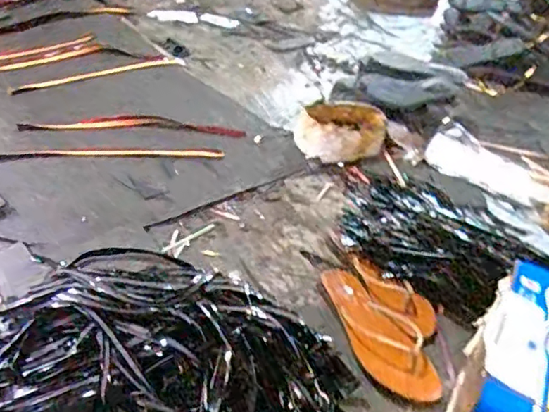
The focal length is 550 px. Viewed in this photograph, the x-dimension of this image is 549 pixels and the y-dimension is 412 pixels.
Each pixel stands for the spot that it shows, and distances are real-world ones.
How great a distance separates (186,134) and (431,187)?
20.40 inches

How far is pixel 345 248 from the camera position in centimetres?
103.2

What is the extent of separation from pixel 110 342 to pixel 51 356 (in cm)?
7.3

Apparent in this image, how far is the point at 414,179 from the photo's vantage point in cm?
123.4

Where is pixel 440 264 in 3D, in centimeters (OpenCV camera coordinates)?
(26.7, 9.5, 99.8)

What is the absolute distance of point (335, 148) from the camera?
1254 mm

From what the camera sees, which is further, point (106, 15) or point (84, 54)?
point (106, 15)

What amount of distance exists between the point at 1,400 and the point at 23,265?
244mm

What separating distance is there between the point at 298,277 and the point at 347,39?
1.111 metres

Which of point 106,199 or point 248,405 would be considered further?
point 106,199

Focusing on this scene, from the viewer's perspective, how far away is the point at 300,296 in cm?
93.9

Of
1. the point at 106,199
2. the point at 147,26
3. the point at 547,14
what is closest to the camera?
the point at 106,199

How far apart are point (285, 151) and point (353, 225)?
24.9 cm

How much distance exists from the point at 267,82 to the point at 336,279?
2.503 feet

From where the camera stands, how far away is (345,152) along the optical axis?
4.129 feet

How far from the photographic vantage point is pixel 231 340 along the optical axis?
669 millimetres

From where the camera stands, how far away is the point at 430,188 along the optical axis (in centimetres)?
121.2

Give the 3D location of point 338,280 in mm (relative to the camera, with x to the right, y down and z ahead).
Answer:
(101, 124, 972)

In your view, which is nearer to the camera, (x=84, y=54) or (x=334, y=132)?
(x=334, y=132)

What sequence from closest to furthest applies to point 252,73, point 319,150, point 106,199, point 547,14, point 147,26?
point 106,199
point 319,150
point 252,73
point 147,26
point 547,14

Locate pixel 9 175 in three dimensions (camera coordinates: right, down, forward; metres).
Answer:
(-0.490, -0.056, 0.952)

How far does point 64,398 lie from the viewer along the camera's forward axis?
617 millimetres

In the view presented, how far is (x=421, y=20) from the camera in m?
2.152
